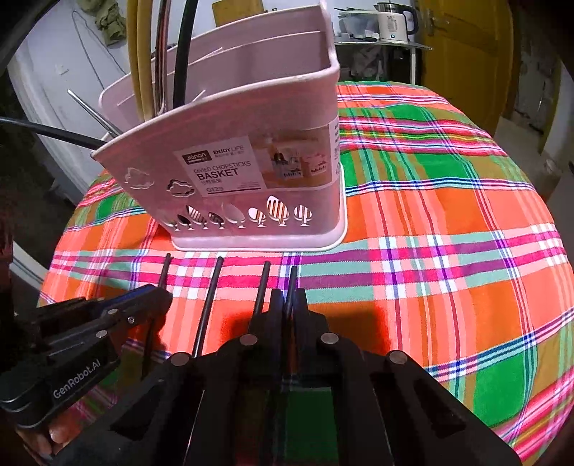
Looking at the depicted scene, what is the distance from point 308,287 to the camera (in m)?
0.128

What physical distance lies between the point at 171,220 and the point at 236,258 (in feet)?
0.181

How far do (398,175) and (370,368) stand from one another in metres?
0.149

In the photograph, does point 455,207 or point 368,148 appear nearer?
point 455,207

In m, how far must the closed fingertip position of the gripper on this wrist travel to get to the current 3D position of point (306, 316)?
0.038

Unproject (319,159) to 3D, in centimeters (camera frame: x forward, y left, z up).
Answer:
(8.7, -1.4, 3.4)

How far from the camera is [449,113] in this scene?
0.196 meters

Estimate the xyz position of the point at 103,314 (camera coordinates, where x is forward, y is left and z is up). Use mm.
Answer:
(89, 104, -43)

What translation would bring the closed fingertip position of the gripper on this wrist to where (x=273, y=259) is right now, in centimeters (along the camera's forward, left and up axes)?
(1.4, 0.9, 2.4)

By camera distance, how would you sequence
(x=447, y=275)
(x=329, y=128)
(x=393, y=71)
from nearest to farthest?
(x=329, y=128)
(x=447, y=275)
(x=393, y=71)

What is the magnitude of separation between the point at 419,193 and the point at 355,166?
5.9cm

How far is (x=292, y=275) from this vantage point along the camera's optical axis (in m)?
0.134

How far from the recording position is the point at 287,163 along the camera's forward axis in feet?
0.295

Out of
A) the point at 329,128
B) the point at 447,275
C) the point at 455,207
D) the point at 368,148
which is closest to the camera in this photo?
the point at 329,128

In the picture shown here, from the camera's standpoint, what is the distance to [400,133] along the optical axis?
0.619 ft

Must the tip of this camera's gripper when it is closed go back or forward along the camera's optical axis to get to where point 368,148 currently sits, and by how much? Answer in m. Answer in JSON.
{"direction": "forward", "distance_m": 0.052}

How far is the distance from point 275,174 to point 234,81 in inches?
2.34

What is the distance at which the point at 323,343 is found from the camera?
74 mm

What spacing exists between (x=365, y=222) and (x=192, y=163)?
0.113 metres

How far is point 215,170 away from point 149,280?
0.119 metres

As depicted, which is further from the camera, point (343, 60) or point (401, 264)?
point (343, 60)

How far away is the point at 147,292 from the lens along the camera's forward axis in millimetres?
126

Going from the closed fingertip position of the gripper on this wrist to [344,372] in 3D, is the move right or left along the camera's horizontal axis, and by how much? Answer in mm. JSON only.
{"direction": "right", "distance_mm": 18}

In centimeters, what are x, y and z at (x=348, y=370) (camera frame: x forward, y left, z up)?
(6.1, -2.0, -4.2)

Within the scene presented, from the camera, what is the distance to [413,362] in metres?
0.060

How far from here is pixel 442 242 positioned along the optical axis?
0.393 feet

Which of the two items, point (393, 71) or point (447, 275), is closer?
point (447, 275)
